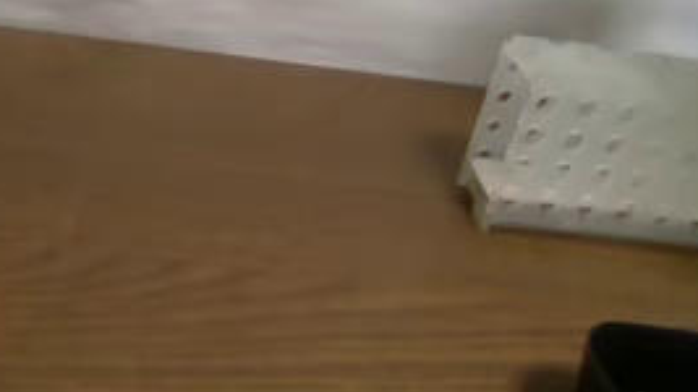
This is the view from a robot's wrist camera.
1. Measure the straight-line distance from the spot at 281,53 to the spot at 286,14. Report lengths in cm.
around 3.1 centimetres
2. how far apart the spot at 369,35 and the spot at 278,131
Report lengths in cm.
around 13.6 centimetres
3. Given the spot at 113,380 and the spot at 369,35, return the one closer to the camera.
the spot at 113,380
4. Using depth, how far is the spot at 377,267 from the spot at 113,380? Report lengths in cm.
around 16.1 centimetres
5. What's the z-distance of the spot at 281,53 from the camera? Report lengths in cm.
around 63.9 centimetres
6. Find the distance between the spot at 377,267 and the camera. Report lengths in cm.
around 44.8 centimetres
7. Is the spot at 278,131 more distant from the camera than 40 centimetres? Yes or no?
yes
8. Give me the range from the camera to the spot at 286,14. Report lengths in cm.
around 62.3 centimetres
